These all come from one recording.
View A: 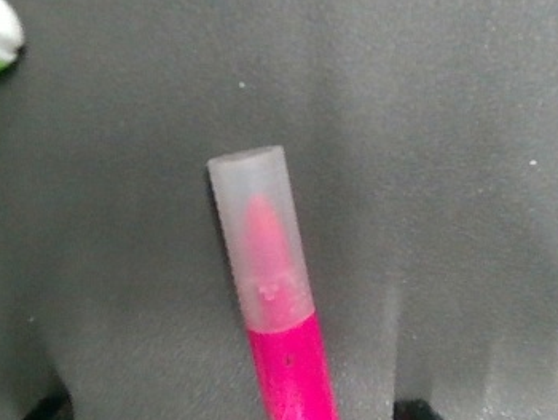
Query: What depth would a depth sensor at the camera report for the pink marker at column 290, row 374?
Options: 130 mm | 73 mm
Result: 130 mm
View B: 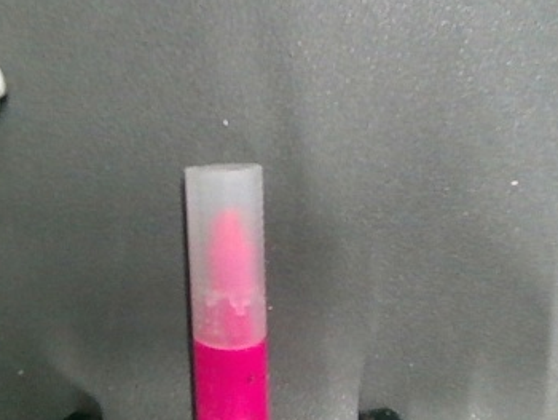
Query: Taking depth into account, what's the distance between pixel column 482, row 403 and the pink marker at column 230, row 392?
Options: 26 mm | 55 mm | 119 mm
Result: 55 mm
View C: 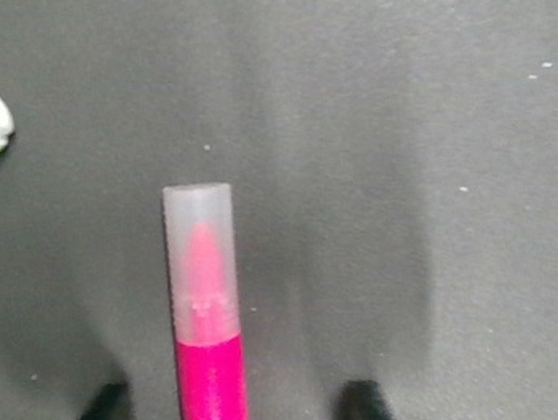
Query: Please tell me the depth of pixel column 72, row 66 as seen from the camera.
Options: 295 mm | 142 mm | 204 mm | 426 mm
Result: 142 mm
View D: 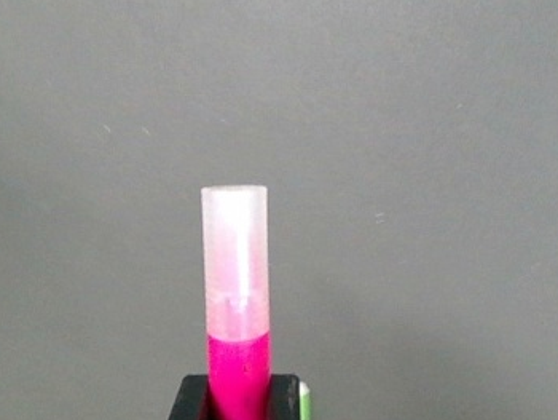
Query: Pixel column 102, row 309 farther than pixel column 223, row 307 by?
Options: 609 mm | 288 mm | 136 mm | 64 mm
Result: 288 mm
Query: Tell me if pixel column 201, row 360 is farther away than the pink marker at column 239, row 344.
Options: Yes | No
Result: Yes
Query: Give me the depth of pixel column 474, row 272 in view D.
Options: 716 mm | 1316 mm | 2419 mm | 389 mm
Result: 389 mm
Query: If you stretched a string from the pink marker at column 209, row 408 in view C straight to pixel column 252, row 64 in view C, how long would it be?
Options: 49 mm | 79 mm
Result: 79 mm
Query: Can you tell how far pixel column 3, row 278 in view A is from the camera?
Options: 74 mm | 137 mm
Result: 137 mm
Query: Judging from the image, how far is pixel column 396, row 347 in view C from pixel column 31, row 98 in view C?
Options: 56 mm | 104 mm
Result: 104 mm
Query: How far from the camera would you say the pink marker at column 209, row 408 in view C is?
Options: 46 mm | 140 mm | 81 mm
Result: 140 mm
